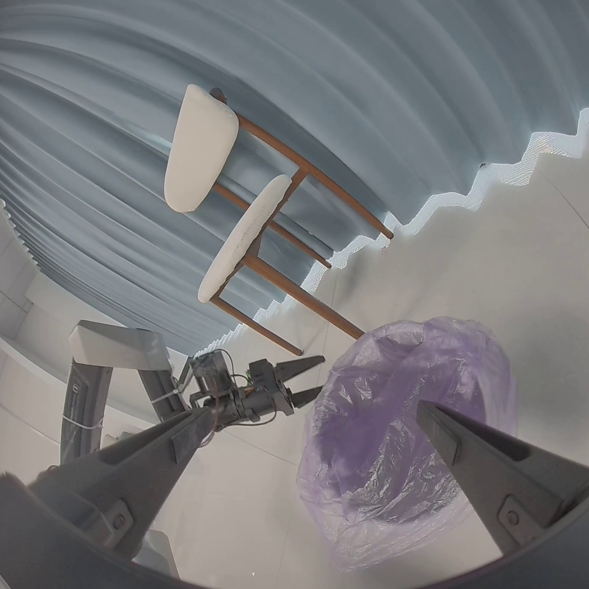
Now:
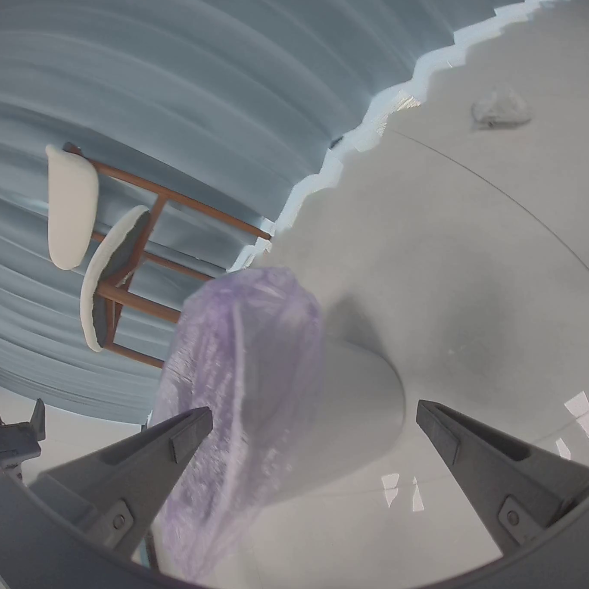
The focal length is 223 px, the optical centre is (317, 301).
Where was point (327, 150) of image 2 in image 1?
[477, 172]
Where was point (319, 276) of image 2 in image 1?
[448, 302]
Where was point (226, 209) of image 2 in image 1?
[356, 196]
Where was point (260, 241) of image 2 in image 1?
[381, 237]
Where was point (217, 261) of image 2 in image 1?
[328, 241]
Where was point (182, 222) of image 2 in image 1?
[308, 197]
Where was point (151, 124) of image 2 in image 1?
[310, 93]
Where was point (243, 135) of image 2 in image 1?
[403, 134]
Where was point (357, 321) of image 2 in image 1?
hidden
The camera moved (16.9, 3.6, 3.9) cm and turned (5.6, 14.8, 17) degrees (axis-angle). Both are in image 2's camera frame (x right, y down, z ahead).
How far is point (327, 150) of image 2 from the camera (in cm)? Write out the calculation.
Same point in image 1: (477, 172)
Lens distortion: too large to triangulate
Depth by eye ~ 60.6 cm
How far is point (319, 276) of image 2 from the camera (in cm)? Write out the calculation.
Same point in image 1: (448, 302)
Lens distortion: too large to triangulate
Depth by eye ~ 50.5 cm
